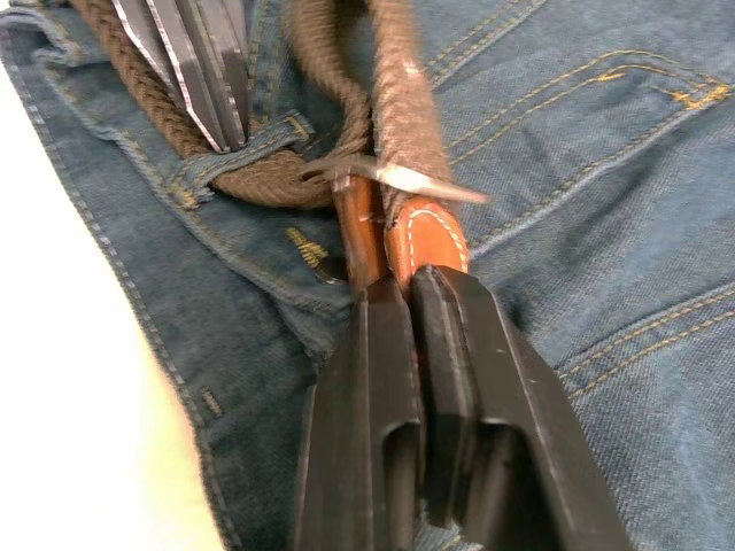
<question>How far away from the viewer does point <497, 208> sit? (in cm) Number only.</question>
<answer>13.7</answer>
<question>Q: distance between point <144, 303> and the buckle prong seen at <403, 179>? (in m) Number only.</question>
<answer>0.089</answer>
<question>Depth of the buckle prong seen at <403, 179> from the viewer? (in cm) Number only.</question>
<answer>9.5</answer>
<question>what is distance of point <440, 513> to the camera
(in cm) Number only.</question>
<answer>6.6</answer>
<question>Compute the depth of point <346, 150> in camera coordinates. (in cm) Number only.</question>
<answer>10.9</answer>
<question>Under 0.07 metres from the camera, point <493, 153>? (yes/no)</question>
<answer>no</answer>
